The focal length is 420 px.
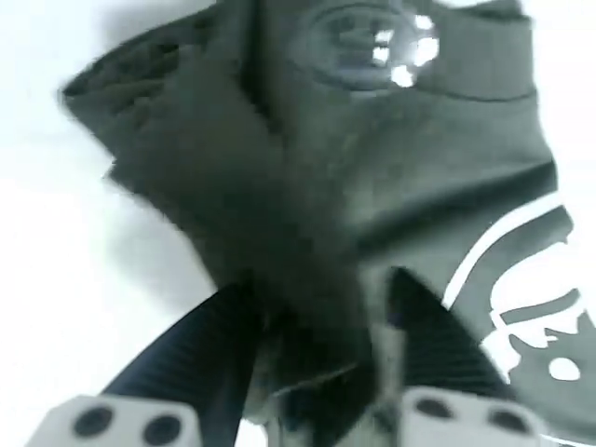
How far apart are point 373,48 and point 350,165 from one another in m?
0.038

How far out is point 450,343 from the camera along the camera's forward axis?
0.096 m

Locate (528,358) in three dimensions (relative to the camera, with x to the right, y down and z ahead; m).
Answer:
(0.094, 0.058, 0.180)

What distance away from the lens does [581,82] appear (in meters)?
0.141

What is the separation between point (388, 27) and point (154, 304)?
130 millimetres

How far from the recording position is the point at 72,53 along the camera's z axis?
132mm

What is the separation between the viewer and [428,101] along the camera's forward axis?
0.464 feet

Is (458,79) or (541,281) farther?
(541,281)

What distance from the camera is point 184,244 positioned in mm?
156

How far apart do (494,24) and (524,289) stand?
10.0 centimetres

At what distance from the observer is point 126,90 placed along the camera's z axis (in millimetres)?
129

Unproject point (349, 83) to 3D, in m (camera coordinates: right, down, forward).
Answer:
(0.014, -0.045, 0.136)

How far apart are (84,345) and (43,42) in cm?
11.3

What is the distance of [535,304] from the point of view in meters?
0.171

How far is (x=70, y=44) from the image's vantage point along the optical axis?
0.431 ft

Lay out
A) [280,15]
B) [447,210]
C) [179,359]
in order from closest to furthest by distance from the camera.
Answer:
[179,359]
[280,15]
[447,210]

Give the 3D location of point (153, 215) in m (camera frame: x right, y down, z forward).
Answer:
(-0.056, -0.003, 0.152)

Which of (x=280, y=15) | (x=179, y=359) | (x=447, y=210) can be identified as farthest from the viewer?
(x=447, y=210)

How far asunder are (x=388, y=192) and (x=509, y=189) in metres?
0.045

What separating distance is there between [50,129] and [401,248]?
128 mm

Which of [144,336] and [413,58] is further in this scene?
[144,336]

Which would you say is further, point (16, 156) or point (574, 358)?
point (574, 358)

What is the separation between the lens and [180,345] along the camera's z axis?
97 millimetres
